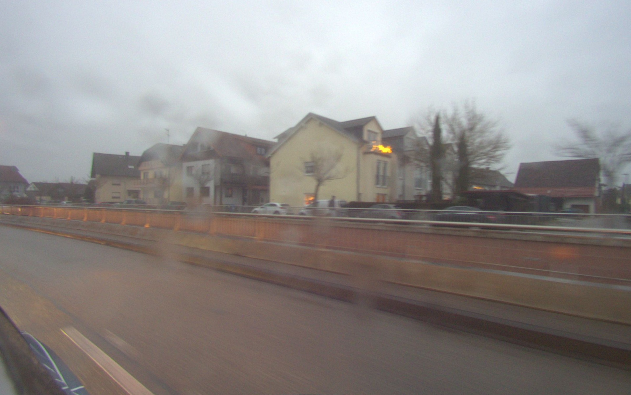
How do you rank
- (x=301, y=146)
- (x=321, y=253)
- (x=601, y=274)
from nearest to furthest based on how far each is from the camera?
(x=601, y=274), (x=321, y=253), (x=301, y=146)

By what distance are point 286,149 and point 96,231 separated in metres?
20.3

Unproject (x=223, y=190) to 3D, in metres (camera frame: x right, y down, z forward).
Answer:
(-10.78, -0.75, 40.49)

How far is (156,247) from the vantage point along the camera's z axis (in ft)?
31.7

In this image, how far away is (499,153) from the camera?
24066 millimetres

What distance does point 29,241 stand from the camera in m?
12.4

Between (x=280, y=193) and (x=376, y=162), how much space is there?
398 inches

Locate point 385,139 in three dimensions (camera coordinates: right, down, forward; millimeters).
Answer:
(7568, -5653, 33365)

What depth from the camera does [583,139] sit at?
37.8 ft

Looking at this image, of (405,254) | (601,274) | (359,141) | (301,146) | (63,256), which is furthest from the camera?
(301,146)

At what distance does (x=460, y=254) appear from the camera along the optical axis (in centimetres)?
1272

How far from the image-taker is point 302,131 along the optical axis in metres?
31.0

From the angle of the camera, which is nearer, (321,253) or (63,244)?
(63,244)

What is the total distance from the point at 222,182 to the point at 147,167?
1893 centimetres

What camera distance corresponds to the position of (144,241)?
10.9 m

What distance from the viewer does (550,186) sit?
52.7m

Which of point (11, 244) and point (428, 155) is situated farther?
point (428, 155)

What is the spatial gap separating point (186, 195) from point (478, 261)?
39.0 m

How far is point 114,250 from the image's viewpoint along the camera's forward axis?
10152mm

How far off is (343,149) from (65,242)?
2075cm

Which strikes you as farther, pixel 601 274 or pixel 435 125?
pixel 435 125

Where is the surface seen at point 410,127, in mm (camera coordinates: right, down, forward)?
(8498, -5666, 27927)

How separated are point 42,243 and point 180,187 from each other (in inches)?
1499
